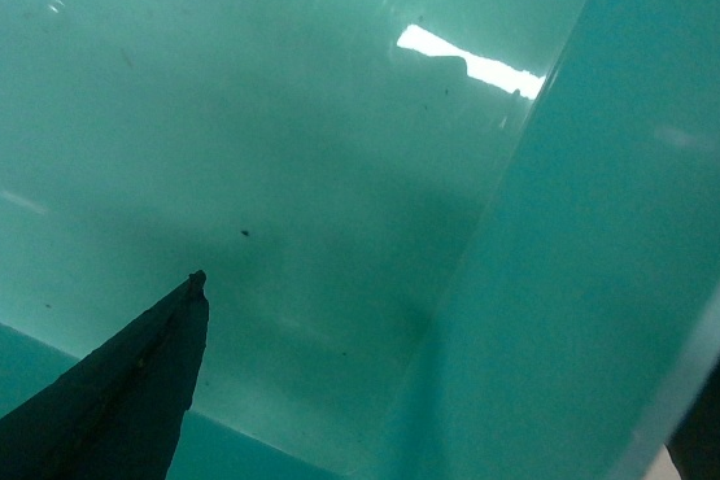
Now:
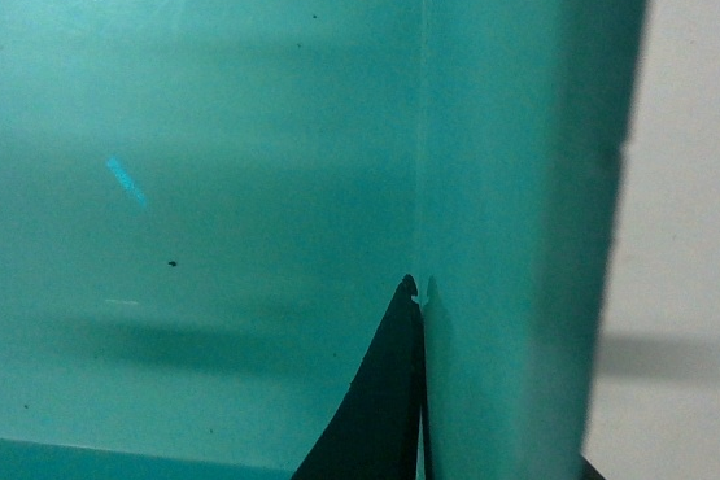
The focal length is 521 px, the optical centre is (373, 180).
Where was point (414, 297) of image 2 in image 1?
on the gripper
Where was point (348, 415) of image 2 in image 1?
on the gripper
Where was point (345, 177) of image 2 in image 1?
[349, 233]
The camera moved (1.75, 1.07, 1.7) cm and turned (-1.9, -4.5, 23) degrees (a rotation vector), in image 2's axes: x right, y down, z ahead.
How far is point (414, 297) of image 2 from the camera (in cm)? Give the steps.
Match in image 1: it moves with the camera, so can't triangulate
Estimated depth ≈ 9.1 cm
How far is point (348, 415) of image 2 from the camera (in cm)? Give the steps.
Match in image 1: it moves with the camera, so can't triangulate
Estimated depth ≈ 6.6 cm
